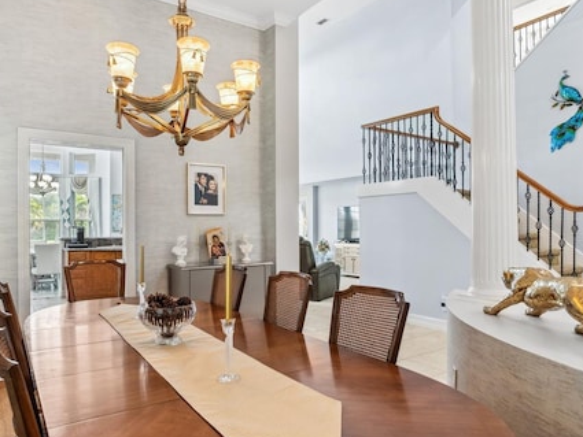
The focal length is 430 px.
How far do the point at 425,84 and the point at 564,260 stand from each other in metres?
4.10

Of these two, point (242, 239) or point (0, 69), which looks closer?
point (0, 69)

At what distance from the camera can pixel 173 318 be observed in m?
1.84

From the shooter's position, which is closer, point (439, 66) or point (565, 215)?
point (565, 215)

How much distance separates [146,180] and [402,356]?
9.88ft

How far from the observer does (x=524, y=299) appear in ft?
6.13

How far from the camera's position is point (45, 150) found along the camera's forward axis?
389 cm

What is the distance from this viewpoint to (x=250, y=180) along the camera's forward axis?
4898 mm

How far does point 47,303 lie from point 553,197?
5.10m

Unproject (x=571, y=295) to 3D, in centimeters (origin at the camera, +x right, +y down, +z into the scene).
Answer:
(103, 28, 158)

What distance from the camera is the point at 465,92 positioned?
6.99 m

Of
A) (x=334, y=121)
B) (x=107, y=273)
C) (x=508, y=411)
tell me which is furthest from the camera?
(x=334, y=121)

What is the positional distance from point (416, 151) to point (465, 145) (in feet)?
2.71

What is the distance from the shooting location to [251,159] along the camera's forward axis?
4914 mm

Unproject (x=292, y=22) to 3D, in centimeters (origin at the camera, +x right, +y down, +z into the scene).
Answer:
(2, -222, 501)

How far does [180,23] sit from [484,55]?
186 centimetres

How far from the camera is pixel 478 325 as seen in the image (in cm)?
201

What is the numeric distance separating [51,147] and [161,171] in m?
0.96

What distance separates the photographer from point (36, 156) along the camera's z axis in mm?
3821

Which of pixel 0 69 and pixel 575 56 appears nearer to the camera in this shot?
pixel 0 69

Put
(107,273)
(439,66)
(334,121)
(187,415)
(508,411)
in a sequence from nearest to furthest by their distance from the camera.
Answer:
(187,415) < (508,411) < (107,273) < (439,66) < (334,121)

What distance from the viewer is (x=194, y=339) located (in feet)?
6.53

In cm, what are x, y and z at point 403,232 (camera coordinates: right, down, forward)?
(149, 19, 571)
